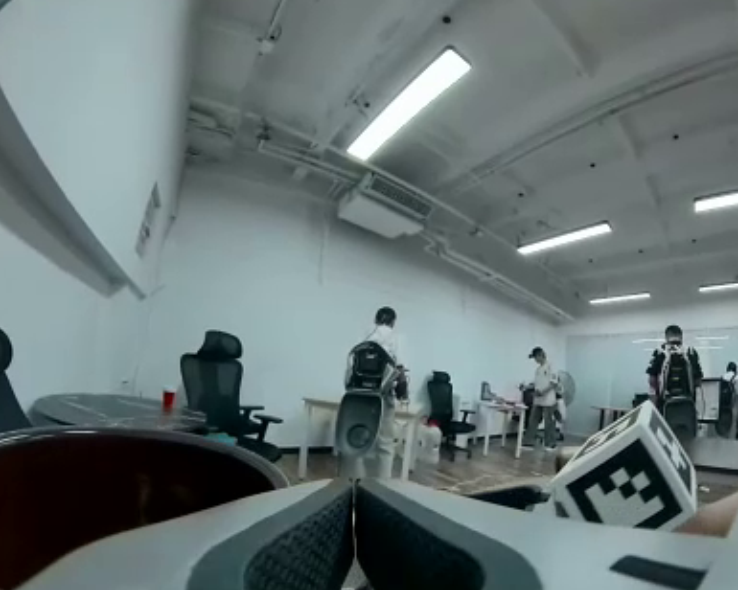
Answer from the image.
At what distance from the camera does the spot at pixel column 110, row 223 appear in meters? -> 1.13 meters.
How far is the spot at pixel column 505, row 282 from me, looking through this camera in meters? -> 4.80 meters.
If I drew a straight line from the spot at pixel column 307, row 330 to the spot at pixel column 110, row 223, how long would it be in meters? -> 2.22 meters.
